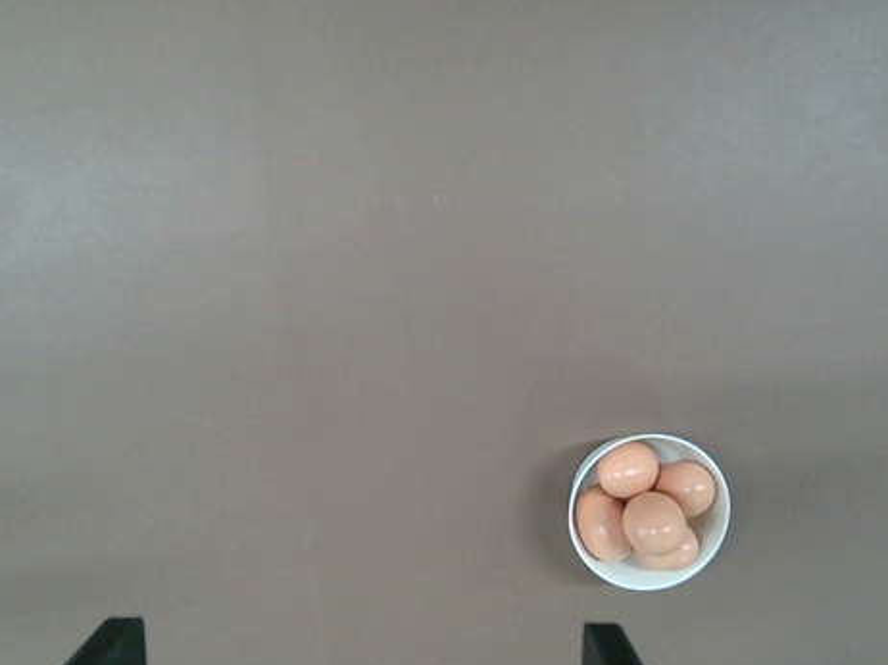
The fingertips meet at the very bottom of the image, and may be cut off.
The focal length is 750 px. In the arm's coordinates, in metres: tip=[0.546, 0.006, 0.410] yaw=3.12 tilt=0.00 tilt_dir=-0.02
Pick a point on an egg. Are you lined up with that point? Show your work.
Egg: pixel (627, 469)
Spot straight below the gripper: (402, 384)
Offset right in the image ≈ 0.160 m
Offset up in the image ≈ -0.058 m
Image right, in the arm's axes = (cos(yaw), sin(yaw)) = (cos(3.12), sin(3.12)) = (-1.000, 0.022)
Image up, in the arm's axes = (-sin(yaw), cos(yaw)) = (-0.022, -1.000)
Move = offset right × image right + offset up × image up = 0.160 × (-1.000, 0.022) + (-0.058) × (-0.022, -1.000) = (-0.159, 0.062) m
New position = tip + move = (0.546, 0.006) + (-0.159, 0.062) = (0.387, 0.068) m
Distance to move = √((-0.159)² + 0.062²) = 0.171 m
Lined up (within 0.02 m)? 0.171 ≥ 0.02, so no
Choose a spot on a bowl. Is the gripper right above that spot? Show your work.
Bowl: pixel (627, 575)
Spot straight below the gripper: (402, 384)
Offset right in the image ≈ 0.164 m
Offset up in the image ≈ -0.138 m
Image right, in the arm's axes = (cos(yaw), sin(yaw)) = (cos(3.12), sin(3.12)) = (-1.000, 0.022)
Image up, in the arm's axes = (-sin(yaw), cos(yaw)) = (-0.022, -1.000)
Move = offset right × image right + offset up × image up = 0.164 × (-1.000, 0.022) + (-0.138) × (-0.022, -1.000) = (-0.161, 0.142) m
New position = tip + move = (0.546, 0.006) + (-0.161, 0.142) = (0.385, 0.148) m
Distance to move = √((-0.161)² + 0.142²) = 0.215 m
Lined up (within 0.02 m)? 0.215 ≥ 0.02, so no
